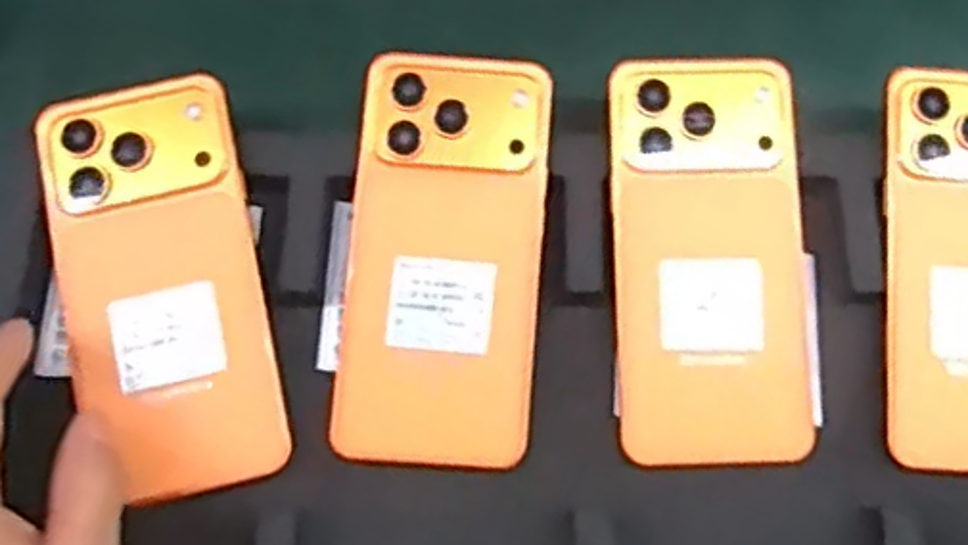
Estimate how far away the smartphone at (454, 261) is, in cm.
43.2
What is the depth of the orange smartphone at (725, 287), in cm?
43.8
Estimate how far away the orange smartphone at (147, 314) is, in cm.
42.3
